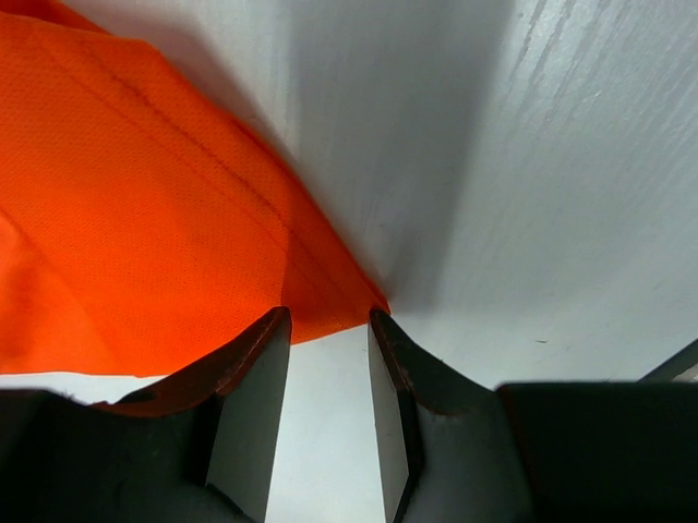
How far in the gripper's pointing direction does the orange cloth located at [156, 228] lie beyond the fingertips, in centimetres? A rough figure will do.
2
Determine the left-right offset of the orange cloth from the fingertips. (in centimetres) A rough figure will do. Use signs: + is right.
-6
